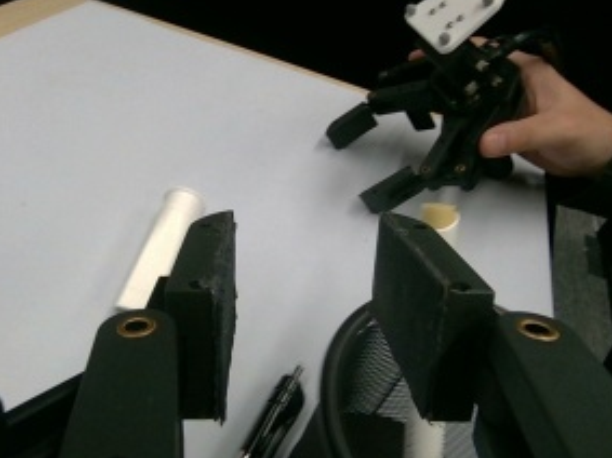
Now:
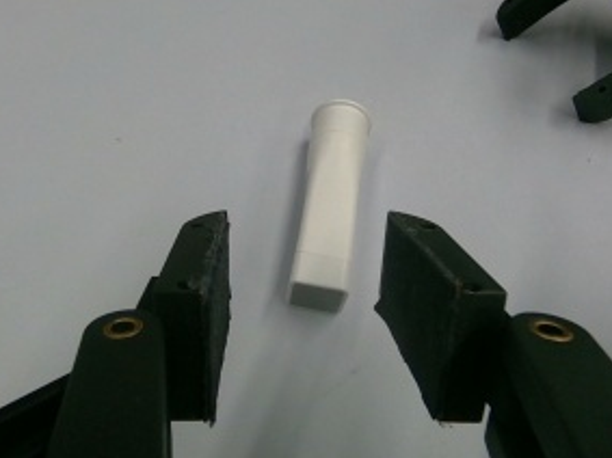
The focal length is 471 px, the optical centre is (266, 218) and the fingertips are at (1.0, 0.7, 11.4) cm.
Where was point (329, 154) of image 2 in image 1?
[162, 224]
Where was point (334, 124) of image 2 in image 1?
[172, 204]
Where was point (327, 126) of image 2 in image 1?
[166, 205]
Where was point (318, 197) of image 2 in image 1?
[148, 253]
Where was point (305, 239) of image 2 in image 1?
[132, 280]
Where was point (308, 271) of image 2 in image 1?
[129, 299]
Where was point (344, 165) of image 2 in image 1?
[173, 232]
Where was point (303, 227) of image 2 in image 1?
[134, 272]
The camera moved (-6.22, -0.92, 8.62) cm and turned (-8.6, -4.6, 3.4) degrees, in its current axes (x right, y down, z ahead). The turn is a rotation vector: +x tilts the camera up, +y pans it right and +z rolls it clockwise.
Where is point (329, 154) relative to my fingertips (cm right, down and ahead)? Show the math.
In image 1: (162, 224)
Lens distortion: small
Corrected for the turn = (162, 224) rotated by (8.6, 4.6, -3.4) degrees = (199, 158)
Parallax in x = 199 − 329 = -130 px
Pixels from centre = 199 − 266 = -67 px
Depth = (focal length × move right − pixels from centre × move ahead) / parallax = (471 × (-6.22) − (-67) × 8.62) / (-130) = (-2929.62 − (-577.54)) / (-130) = -2352.08 / (-130) = 18.1 cm
Right of the camera = (x − centre x) × depth / focal length = (329 − 266) × 18.1 / 471 = 2.4 cm
Down from the camera = (y − centre y) × depth / focal length = (154 − 218) × 18.1 / 471 = -2.5 cm
Offset = (right, down, depth) − fingertips = (2.4, -2.5, 18.1) − (1.0, 0.7, 11.4) = (1.4, -3.2, 6.7) cm
Between the fingers? no
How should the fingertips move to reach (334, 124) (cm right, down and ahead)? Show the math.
In image 1: (172, 204)
Lens distortion: small
Corrected for the turn = (172, 204) rotated by (8.6, 4.6, -3.4) degrees = (207, 138)
Parallax in x = 207 − 334 = -127 px
Pixels from centre = 207 − 266 = -59 px
Depth = (focal length × move right − pixels from centre × move ahead) / parallax = (471 × (-6.22) − (-59) × 8.62) / (-127) = (-2929.62 − (-508.58)) / (-127) = -2421.04 / (-127) = 19.1 cm
Right of the camera = (x − centre x) × depth / focal length = (334 − 266) × 19.1 / 471 = 2.8 cm
Down from the camera = (y − centre y) × depth / focal length = (124 − 218) × 19.1 / 471 = -3.8 cm
Offset = (right, down, depth) − fingertips = (2.8, -3.8, 19.1) − (1.0, 0.7, 11.4) = (1.8, -4.5, 7.7) cm
Between the fingers? no
